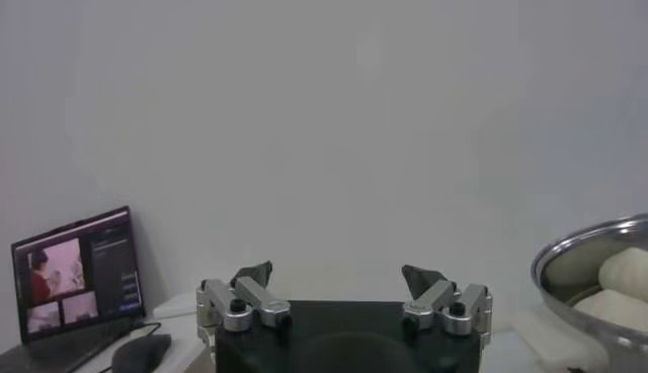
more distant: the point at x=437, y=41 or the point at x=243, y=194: point at x=243, y=194
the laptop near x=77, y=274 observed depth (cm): 76.5
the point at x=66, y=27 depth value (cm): 77.0
